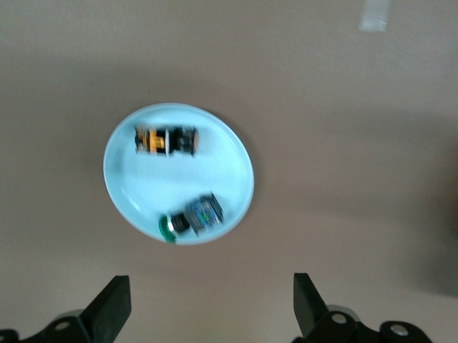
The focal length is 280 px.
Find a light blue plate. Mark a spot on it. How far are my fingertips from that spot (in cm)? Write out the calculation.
Where the fingertips would meet: pixel (213, 279), depth ≈ 16.4 cm
Light blue plate: pixel (148, 186), depth ≈ 36.1 cm
Ahead = object depth - fingertip depth = 36.1 - 16.4 = 19.7 cm
Right of the fingertips ≈ -9.7 cm
Down from the fingertips ≈ -4.7 cm
Total distance = sqrt(ahead^2 + right^2 + down^2) = sqrt(19.7^2 + (-9.7)^2 + (-4.7)^2) = 22.5 cm
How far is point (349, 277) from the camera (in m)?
0.408
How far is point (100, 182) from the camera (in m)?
0.369
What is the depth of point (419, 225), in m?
0.368
